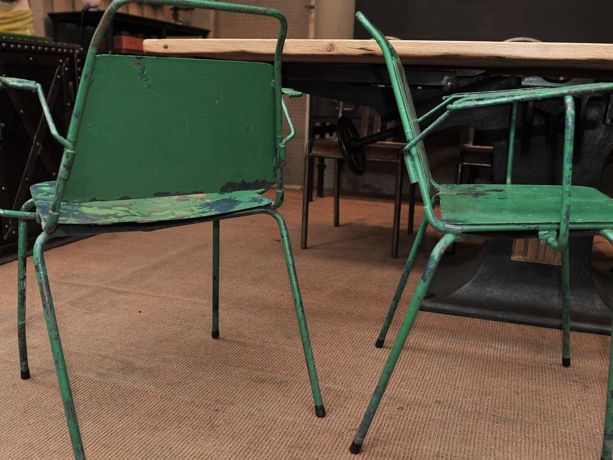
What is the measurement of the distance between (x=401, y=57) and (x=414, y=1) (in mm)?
2450

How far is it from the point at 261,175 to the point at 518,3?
3.05 metres

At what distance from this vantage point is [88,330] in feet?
5.37

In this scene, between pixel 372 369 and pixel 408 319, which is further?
pixel 372 369

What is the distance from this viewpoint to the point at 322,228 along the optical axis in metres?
2.99

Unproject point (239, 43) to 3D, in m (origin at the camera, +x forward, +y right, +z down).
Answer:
(1.64, -0.18, -0.52)

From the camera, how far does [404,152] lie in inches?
39.3

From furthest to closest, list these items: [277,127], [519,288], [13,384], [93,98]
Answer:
[519,288] > [13,384] > [277,127] > [93,98]

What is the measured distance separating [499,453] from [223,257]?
1.49 m

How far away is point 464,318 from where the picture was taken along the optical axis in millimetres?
1764

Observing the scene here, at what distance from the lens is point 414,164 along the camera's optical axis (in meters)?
0.97

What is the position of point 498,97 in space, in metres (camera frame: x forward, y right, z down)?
(1.01, 0.33, -0.23)

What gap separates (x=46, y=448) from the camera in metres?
1.09

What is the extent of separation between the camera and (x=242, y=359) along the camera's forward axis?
57.9 inches

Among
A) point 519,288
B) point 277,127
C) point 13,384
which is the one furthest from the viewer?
point 519,288

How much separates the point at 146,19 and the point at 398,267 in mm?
1895

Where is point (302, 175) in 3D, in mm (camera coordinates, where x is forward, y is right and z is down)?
(4367, -28, -404)

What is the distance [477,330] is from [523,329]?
0.13 metres

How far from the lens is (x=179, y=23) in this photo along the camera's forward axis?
3.51 metres

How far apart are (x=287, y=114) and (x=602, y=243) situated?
2295 millimetres

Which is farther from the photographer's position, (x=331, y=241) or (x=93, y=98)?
(x=331, y=241)

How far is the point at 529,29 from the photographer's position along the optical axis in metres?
3.55

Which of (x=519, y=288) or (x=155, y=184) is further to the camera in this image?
(x=519, y=288)
